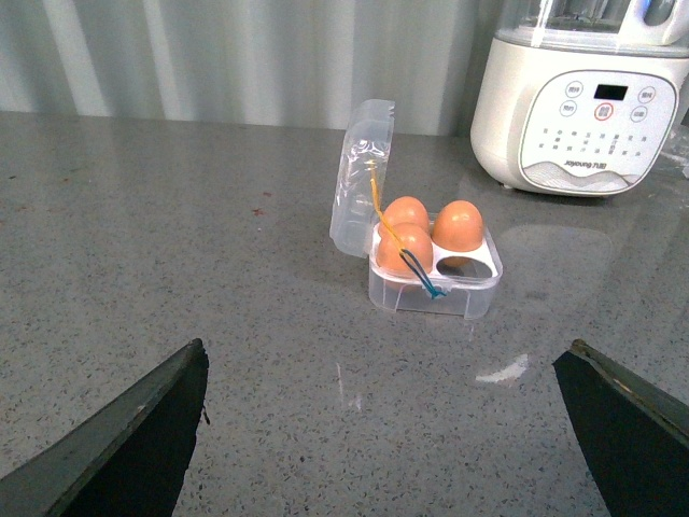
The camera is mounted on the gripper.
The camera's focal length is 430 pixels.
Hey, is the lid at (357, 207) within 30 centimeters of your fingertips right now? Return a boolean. True
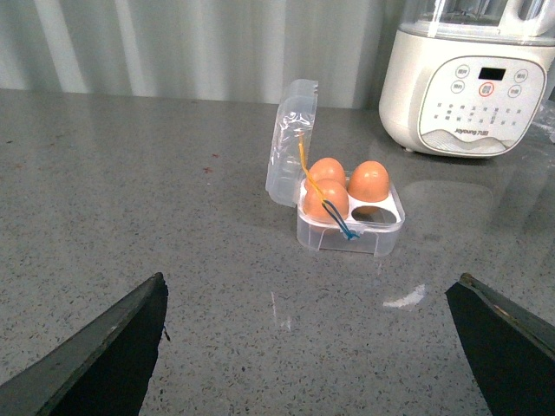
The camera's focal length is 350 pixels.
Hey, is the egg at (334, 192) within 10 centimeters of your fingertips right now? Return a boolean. False
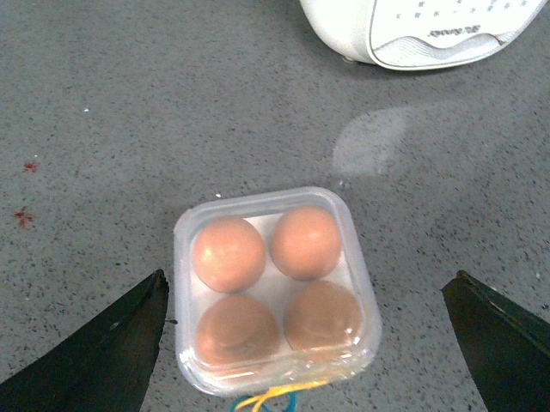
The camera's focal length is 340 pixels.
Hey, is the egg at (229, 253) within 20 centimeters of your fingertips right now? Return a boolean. True
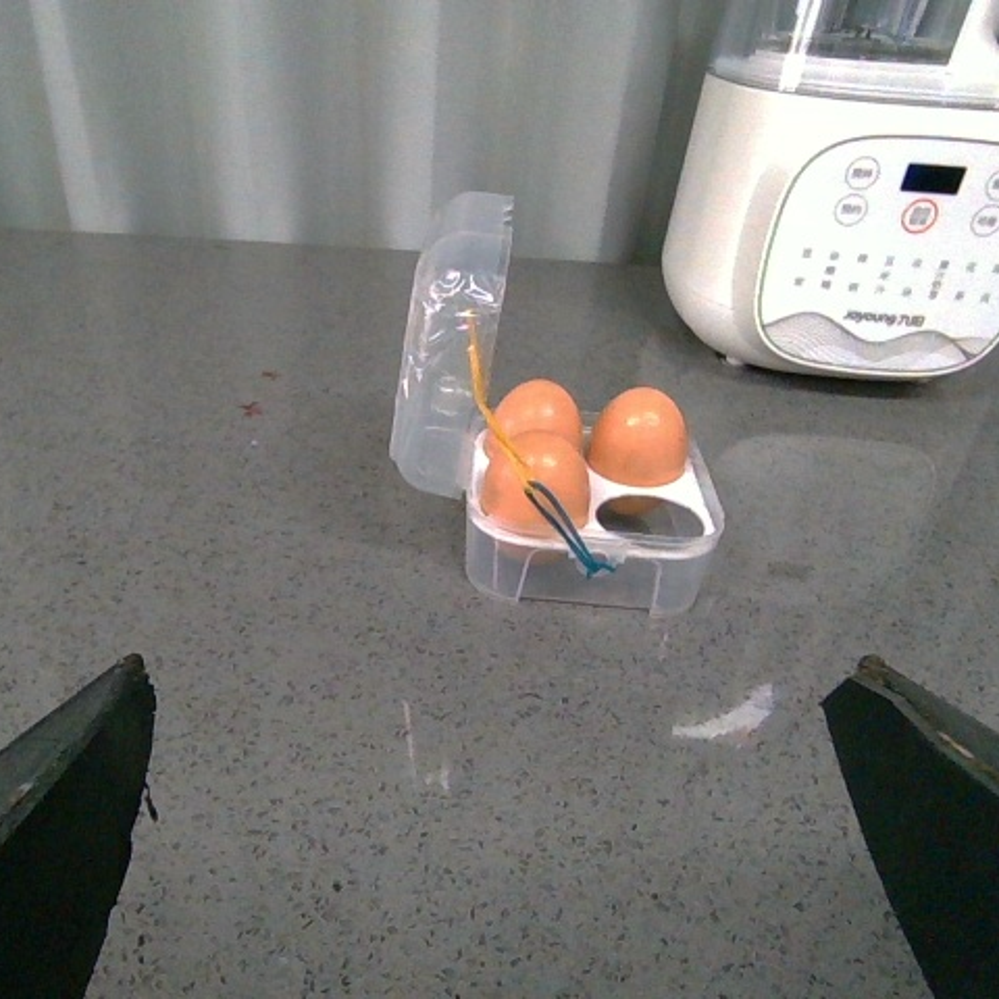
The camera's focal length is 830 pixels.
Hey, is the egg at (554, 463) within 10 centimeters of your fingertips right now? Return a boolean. False
